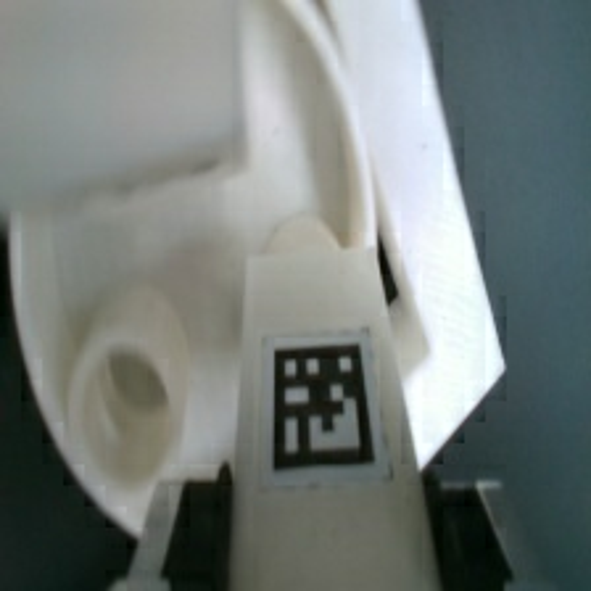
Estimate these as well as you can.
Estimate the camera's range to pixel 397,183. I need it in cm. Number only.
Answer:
12.1
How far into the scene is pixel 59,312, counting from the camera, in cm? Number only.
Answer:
13.2
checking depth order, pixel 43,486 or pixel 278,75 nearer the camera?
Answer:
pixel 278,75
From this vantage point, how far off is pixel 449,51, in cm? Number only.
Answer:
14.5
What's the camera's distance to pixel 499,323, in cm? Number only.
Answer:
17.0
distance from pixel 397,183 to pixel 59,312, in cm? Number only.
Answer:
10.7
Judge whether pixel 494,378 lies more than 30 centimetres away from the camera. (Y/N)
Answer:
N
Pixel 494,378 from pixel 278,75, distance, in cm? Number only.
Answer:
9.1
